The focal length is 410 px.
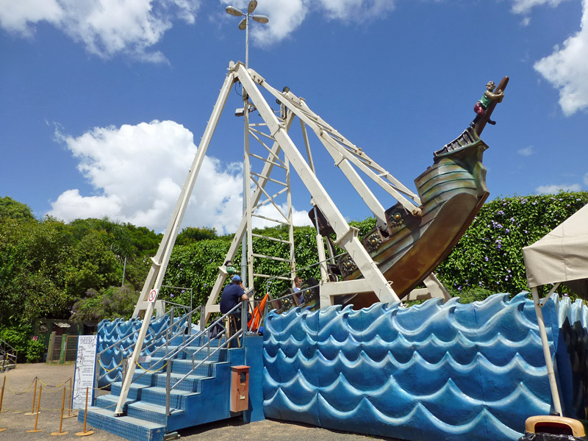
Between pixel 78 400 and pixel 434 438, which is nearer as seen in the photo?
pixel 434 438

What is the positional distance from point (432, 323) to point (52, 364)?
2020 centimetres

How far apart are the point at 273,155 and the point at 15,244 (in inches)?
802

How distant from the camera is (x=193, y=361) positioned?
305 inches

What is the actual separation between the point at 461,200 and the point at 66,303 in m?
23.6

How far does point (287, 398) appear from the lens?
24.8ft

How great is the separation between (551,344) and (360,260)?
324 cm

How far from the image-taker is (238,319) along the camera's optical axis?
8.55 metres

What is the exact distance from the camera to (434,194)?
302 inches

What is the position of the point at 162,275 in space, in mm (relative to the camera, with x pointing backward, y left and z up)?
(-8477, 2697, -1119)

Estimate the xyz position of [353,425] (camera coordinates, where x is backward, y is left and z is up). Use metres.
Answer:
(-6.59, -0.94, -3.26)

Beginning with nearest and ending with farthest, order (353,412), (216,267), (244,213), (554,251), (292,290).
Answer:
(554,251) → (353,412) → (292,290) → (244,213) → (216,267)

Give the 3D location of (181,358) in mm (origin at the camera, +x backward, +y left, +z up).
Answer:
(-8992, 2431, -2989)

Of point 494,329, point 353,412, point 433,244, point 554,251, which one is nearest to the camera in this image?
point 554,251

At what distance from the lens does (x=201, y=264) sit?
1877 cm

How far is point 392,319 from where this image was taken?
21.3 feet

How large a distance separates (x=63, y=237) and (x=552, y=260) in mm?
29185

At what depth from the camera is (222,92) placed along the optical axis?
1118 cm

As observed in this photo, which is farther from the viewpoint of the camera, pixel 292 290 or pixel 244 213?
pixel 244 213

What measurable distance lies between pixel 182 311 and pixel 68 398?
8568mm

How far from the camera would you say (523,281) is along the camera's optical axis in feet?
38.9

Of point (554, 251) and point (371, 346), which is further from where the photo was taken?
point (371, 346)

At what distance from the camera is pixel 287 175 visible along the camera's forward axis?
1242cm
